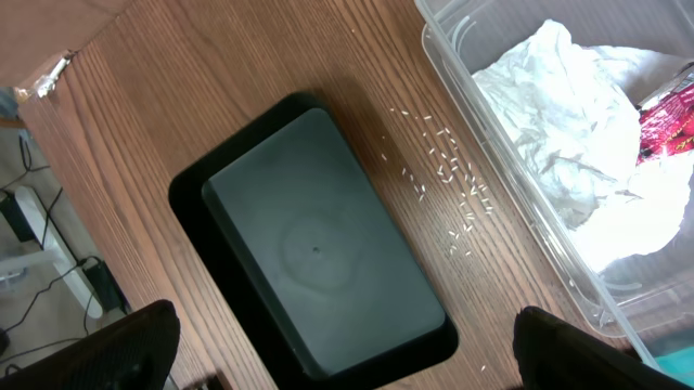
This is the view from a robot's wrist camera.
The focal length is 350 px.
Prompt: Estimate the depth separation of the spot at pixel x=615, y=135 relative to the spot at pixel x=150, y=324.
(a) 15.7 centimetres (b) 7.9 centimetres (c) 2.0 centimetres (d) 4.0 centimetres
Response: (a)

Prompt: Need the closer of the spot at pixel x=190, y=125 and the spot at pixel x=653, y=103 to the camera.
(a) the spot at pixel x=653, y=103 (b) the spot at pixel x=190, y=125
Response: (a)

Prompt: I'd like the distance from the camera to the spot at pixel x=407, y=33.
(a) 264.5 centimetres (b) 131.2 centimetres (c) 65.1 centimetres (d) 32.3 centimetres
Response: (d)

